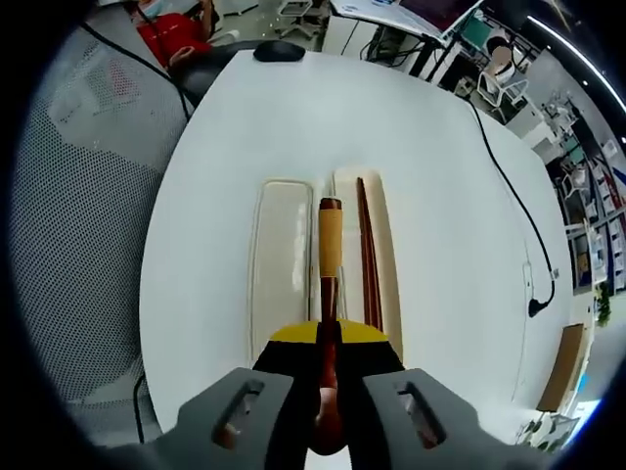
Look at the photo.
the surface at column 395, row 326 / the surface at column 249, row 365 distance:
5.3 inches
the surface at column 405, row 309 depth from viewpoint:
7.4 inches
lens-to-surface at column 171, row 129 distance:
7.8 inches
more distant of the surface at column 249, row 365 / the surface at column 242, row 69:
the surface at column 242, row 69
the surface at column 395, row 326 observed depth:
6.3 inches
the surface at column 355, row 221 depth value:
8.0 inches
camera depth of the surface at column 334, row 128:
9.7 inches
